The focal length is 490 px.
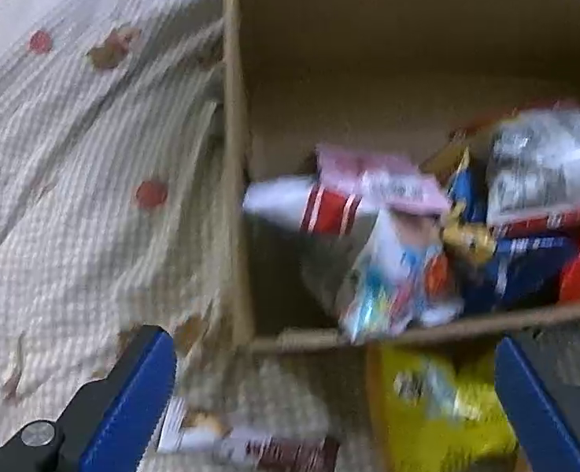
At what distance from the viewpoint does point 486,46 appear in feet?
0.94

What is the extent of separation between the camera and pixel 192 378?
245mm

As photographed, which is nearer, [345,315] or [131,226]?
[345,315]

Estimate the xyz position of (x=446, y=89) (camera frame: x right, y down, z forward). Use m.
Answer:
(0.110, -0.103, 0.318)

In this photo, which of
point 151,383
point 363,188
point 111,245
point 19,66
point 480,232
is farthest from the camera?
point 19,66

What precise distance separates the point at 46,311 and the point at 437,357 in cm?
22.4

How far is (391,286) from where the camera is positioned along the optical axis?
19.0 cm

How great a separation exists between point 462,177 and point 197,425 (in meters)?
0.19

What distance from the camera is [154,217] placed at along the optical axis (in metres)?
0.30

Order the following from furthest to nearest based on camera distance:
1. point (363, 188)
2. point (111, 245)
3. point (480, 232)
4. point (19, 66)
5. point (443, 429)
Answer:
point (19, 66)
point (111, 245)
point (480, 232)
point (363, 188)
point (443, 429)

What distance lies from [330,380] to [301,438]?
0.119 feet

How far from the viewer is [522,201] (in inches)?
9.25

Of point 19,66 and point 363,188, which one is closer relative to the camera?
point 363,188

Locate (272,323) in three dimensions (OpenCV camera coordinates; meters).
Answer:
(-0.010, 0.048, 0.264)

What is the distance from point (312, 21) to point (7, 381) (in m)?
0.28

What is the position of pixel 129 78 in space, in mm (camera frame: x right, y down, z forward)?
(-130, -123, 359)

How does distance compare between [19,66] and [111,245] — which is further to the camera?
[19,66]

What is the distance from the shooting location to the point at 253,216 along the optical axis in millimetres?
207

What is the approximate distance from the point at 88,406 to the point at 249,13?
8.82 inches

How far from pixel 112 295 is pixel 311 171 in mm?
145

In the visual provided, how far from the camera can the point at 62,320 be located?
0.27m

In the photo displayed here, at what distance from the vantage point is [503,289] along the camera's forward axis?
24.9 cm

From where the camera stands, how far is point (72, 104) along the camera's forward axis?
1.108ft
